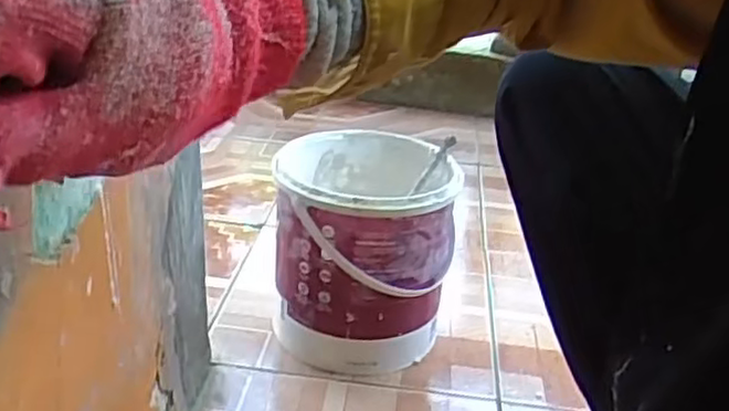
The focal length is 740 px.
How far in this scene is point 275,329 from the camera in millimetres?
778

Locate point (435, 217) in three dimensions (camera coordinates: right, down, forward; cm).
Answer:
(6.6, 1.1, 68.4)

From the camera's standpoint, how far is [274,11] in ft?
0.801

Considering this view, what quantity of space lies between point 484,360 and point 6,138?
2.150 feet

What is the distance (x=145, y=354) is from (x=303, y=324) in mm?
217

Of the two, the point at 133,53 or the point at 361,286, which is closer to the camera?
the point at 133,53

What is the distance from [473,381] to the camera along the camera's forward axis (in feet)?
2.406

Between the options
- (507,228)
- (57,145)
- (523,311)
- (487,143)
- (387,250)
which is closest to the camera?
(57,145)

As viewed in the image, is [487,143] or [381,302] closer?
[381,302]

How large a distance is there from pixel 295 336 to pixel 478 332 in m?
0.213

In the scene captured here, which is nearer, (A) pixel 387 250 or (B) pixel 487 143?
(A) pixel 387 250

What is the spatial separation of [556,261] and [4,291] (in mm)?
313

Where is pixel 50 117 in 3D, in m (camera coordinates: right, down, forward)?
(-0.078, -0.022, 0.183)

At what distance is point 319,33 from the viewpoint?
26.3 centimetres

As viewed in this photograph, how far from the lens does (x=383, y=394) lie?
2.306 ft

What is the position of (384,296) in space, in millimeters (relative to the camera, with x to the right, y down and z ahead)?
(19, 86, 694)

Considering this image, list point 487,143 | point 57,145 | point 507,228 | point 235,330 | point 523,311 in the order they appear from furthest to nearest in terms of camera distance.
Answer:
point 487,143
point 507,228
point 523,311
point 235,330
point 57,145

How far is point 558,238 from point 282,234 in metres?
0.321

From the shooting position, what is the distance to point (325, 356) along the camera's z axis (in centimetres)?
72.3

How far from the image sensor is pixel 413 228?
66.8 cm

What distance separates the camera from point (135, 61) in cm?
18.9

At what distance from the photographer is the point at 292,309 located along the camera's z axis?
28.50 inches

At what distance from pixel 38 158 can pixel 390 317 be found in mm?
547
